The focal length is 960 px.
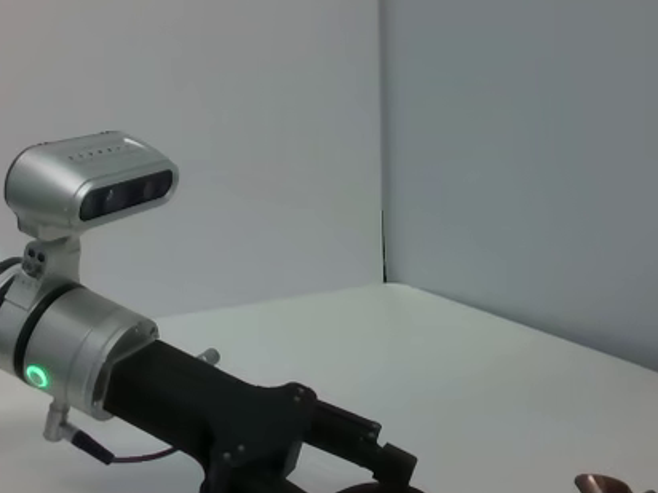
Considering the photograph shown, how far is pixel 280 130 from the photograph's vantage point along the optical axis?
944 mm

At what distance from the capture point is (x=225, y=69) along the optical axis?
0.903m

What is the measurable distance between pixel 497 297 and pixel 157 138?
344 millimetres

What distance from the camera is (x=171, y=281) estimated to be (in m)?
0.914

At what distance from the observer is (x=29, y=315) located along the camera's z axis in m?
0.481

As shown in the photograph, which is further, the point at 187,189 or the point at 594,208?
the point at 187,189

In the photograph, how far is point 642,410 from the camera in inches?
25.62

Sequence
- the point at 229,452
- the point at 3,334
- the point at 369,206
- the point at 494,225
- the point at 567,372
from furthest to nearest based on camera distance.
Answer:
the point at 369,206
the point at 494,225
the point at 567,372
the point at 3,334
the point at 229,452

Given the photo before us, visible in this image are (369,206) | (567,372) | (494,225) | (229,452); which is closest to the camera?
(229,452)

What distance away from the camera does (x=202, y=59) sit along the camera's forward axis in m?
0.890

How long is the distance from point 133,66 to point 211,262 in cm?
19.9

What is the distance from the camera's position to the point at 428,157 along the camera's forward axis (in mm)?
952

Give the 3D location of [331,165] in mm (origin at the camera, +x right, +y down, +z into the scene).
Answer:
(2, -83, 979)

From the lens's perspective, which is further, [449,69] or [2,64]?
[449,69]

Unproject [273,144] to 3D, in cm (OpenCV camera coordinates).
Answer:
(-5.4, -10.0, 94.3)

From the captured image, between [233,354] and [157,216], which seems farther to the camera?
[157,216]

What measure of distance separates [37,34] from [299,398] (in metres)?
0.489

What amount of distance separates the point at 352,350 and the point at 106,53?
33.6 cm

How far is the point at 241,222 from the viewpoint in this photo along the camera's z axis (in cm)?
94.0

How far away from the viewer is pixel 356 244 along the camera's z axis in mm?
1012

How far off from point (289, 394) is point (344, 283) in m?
0.552

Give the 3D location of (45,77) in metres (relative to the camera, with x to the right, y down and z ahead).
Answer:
(-0.241, -0.144, 0.822)

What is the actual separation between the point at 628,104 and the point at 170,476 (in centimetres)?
42.6
